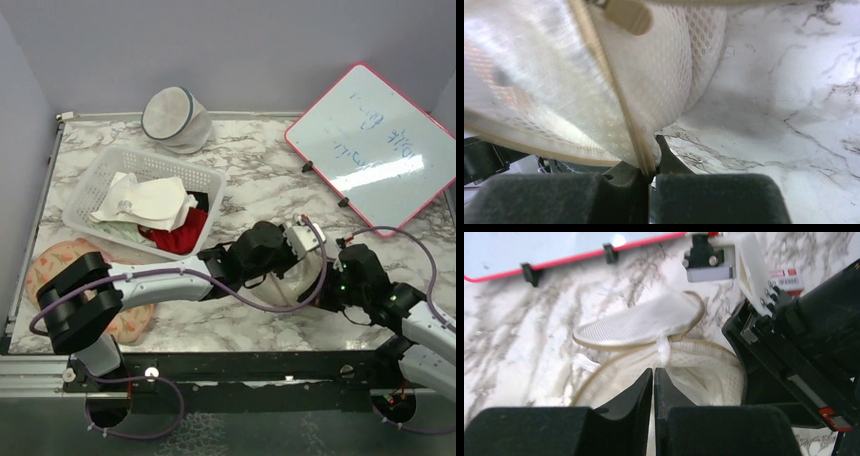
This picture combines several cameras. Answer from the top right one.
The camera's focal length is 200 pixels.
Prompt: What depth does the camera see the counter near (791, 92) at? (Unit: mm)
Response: Roughly 125 mm.

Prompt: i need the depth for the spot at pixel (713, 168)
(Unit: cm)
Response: I'd say 18.3 cm.

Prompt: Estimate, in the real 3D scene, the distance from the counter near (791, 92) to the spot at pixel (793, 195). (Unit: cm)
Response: roughly 7.7 cm

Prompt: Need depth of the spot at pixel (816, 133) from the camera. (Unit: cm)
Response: The depth is 12.4 cm.

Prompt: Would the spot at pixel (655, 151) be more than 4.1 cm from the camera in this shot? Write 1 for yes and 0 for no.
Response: 1

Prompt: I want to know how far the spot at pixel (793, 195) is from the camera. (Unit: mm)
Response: Approximately 146 mm.

